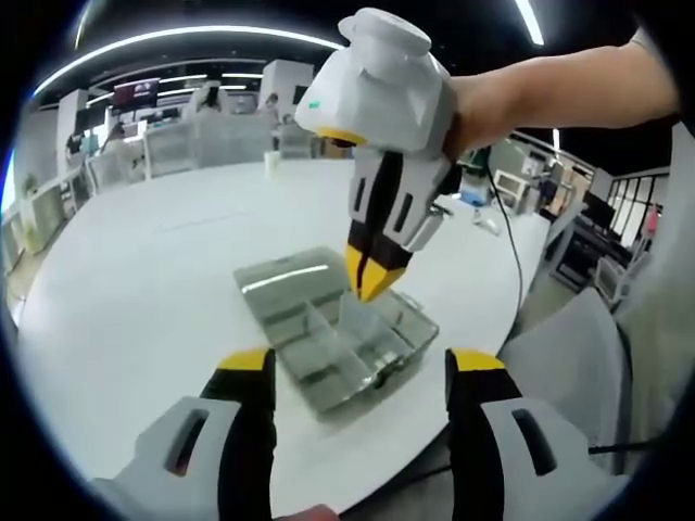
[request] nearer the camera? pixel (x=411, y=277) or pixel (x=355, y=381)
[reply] pixel (x=355, y=381)
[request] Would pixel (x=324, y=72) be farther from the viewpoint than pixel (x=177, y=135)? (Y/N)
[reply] N
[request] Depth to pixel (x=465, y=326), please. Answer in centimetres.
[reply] 31.7 centimeters
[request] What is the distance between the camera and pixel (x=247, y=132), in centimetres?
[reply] 105.1 centimeters
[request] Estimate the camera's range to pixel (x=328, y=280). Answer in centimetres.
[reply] 31.3 centimeters
